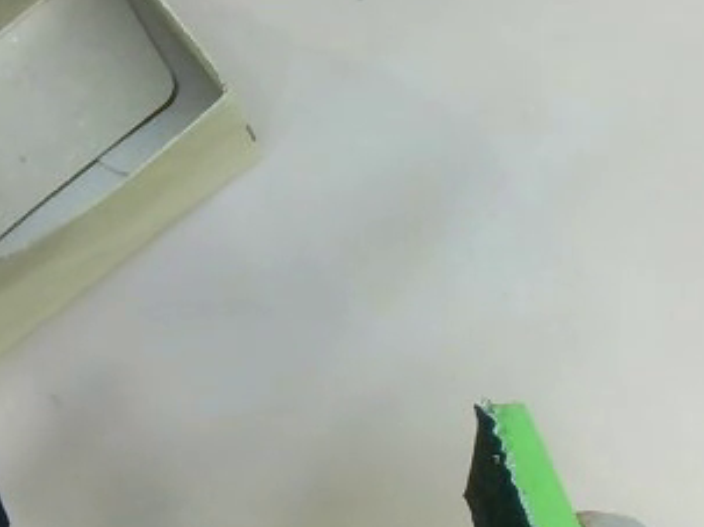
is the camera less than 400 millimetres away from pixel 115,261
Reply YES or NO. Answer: YES.
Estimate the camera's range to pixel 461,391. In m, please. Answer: 0.244 metres.
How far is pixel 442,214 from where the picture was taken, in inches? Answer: 9.6 inches.
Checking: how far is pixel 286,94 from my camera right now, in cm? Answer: 24.5 centimetres.
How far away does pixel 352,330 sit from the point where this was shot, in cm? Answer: 24.4 centimetres.
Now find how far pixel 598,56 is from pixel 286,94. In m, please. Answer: 0.096 metres.
